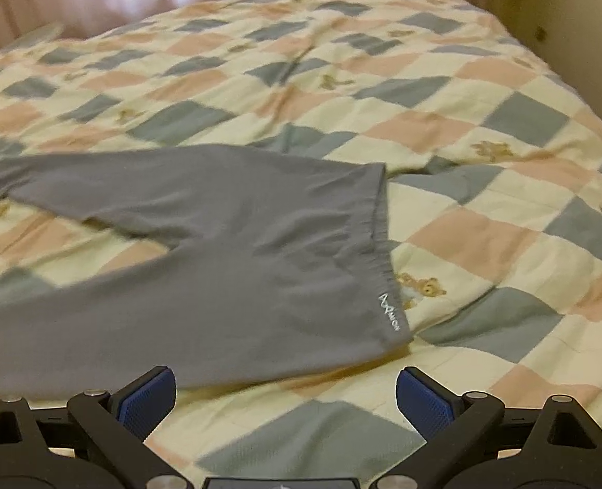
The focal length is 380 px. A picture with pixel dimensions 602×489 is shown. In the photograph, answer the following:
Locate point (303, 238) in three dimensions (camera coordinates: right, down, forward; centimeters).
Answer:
(0.4, -0.8, 51.4)

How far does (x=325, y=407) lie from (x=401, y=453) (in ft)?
0.304

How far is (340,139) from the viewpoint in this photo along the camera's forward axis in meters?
0.652

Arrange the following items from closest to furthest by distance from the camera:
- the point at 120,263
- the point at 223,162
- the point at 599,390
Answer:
the point at 599,390
the point at 120,263
the point at 223,162

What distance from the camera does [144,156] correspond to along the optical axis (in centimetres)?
64.3

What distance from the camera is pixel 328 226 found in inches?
20.68

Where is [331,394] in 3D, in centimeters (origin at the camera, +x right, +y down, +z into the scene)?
(3.4, 15.6, 38.4)

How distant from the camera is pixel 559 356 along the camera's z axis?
0.394 metres

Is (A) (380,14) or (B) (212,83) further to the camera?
(A) (380,14)

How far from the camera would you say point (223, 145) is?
63.5cm

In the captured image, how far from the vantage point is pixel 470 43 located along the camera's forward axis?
0.883 meters

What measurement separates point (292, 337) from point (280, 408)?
0.078 metres

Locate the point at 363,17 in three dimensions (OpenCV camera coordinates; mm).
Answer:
(191, -686, 1016)

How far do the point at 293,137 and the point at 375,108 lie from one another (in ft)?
0.572

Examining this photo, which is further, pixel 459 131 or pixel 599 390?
pixel 459 131

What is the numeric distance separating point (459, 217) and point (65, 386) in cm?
57.5

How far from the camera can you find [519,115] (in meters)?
0.660

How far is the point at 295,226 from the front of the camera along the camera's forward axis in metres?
0.522

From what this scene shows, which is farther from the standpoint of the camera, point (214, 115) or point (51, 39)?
point (51, 39)

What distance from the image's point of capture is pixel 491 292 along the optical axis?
46.8 cm

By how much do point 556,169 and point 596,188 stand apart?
94 mm

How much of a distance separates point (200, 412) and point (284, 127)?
0.499 metres

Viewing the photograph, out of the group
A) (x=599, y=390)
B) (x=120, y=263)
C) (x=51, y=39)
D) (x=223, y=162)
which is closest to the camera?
(x=599, y=390)
